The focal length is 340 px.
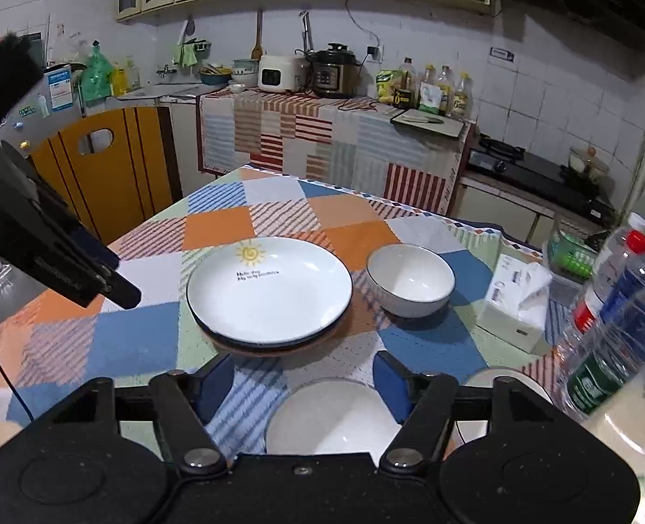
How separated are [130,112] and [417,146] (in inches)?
40.74

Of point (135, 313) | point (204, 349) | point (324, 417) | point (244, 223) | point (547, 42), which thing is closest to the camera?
point (324, 417)

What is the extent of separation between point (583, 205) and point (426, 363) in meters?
1.23

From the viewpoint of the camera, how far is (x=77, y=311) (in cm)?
40.8

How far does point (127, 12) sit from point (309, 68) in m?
1.45

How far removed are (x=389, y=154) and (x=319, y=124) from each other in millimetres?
331

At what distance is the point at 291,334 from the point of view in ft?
1.24

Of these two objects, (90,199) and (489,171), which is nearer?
(90,199)

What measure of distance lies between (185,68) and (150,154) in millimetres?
1735

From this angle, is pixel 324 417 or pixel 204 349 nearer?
pixel 324 417

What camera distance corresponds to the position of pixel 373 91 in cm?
163.0

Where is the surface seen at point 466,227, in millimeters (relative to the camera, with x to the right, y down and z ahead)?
(292, -72, 651)

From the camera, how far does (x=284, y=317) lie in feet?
1.33

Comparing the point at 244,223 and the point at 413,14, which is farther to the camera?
the point at 413,14

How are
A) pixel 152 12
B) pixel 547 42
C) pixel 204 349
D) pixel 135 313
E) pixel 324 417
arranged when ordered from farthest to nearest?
pixel 152 12, pixel 547 42, pixel 135 313, pixel 204 349, pixel 324 417

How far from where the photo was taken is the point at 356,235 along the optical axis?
23.52 inches

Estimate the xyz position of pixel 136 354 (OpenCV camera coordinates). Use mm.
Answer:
(-226, 111, 364)

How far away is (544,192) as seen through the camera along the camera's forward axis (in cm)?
116.1

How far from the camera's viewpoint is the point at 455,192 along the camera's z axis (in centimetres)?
130.7

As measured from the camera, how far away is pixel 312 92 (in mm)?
1642

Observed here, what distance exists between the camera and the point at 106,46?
1726 mm

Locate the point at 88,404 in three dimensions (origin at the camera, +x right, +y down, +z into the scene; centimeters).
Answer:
(-6.0, 3.6, 6.8)

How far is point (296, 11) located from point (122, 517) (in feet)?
6.77
